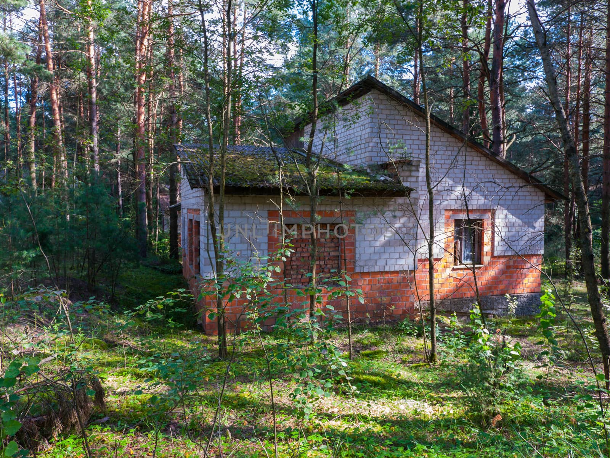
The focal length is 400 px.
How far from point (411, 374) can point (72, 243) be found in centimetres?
761

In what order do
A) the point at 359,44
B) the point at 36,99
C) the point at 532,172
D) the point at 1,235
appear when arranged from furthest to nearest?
the point at 359,44 > the point at 36,99 > the point at 532,172 > the point at 1,235

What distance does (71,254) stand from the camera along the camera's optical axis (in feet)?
29.6

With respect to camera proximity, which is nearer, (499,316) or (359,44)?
(499,316)

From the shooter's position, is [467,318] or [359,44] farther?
[359,44]

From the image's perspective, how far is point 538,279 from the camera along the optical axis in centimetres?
1134

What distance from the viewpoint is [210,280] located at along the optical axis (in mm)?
4074

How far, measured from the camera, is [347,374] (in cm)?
615

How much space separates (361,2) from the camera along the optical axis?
8.05 meters

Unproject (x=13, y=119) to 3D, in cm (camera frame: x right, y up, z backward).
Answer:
(-1898, 711, -2588)

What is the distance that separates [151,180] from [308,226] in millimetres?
5969

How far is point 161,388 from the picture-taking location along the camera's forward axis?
5484mm

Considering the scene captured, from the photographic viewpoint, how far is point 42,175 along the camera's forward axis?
1789 cm

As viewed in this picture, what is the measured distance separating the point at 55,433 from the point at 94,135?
12399 millimetres

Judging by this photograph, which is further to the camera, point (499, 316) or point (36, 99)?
point (36, 99)

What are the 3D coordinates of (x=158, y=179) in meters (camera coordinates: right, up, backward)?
(-6.36, 2.14, -17.23)

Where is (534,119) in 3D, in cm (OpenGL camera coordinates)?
(1096, 521, -1897)

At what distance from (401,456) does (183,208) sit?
11394 mm

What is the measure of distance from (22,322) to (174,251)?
11.2 metres

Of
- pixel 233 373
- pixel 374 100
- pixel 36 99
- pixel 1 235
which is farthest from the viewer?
pixel 36 99

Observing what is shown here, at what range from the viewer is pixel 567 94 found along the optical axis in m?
13.6

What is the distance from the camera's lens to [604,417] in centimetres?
376

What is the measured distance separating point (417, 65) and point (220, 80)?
567 inches
